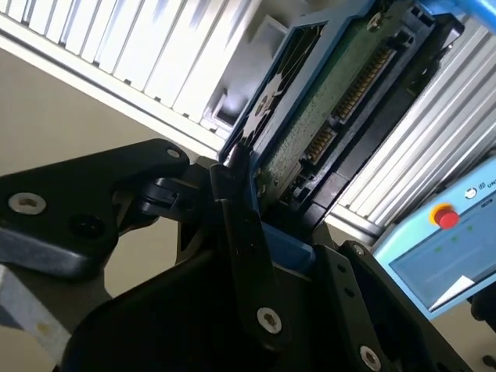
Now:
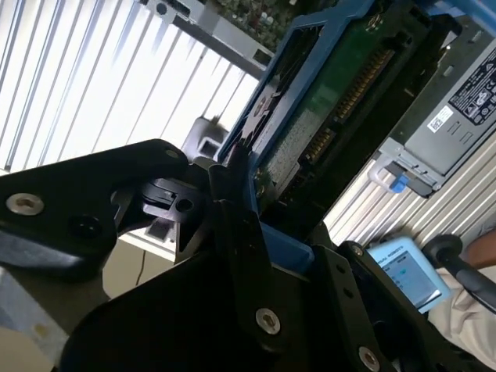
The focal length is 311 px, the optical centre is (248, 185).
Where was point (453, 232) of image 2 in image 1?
out of view
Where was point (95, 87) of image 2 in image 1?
out of view
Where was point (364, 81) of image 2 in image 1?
moved
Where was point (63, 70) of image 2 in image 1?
out of view
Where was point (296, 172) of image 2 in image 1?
moved
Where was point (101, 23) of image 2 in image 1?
out of view
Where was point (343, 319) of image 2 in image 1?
on the gripper
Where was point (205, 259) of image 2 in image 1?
on the gripper
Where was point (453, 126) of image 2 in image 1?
out of view
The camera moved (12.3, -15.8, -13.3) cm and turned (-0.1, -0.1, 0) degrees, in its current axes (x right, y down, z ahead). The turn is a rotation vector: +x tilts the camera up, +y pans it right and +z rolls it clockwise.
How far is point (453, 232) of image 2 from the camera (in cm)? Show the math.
In image 1: out of view, so can't triangulate
Estimated depth: about 58.4 cm
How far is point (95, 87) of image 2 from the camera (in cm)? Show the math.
In image 1: out of view, so can't triangulate
Estimated depth: about 43.5 cm
